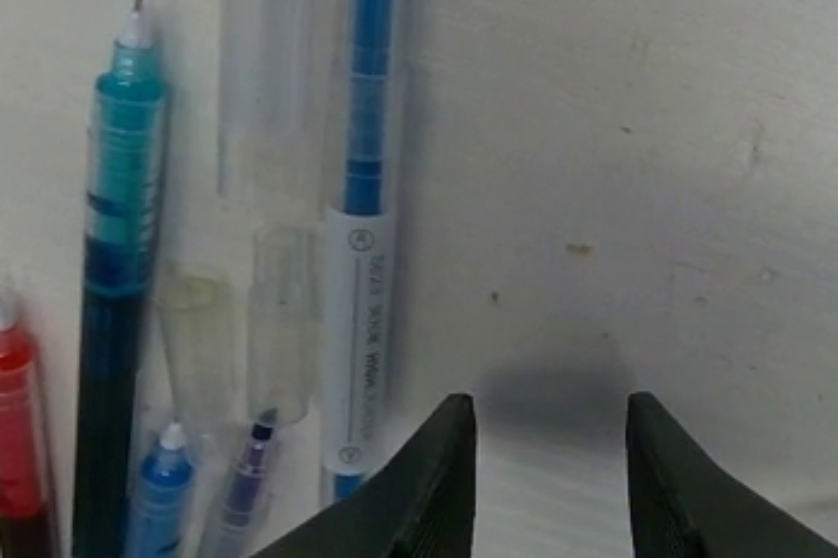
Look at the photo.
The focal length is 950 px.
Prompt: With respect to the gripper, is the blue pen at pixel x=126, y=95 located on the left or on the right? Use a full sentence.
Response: With the gripper as reference, the blue pen at pixel x=126, y=95 sits to the left.

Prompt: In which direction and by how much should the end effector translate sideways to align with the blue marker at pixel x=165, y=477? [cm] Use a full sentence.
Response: The arm's lateral step to align the jaws with the blue marker at pixel x=165, y=477 is 6.9 cm to the left.

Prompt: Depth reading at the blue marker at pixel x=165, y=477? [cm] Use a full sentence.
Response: The blue marker at pixel x=165, y=477 sits 16.7 cm from the camera.

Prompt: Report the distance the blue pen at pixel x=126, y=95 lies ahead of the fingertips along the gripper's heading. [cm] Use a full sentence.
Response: The forward distance from the fingertips along the tool axis to the blue pen at pixel x=126, y=95 is 2.1 cm.

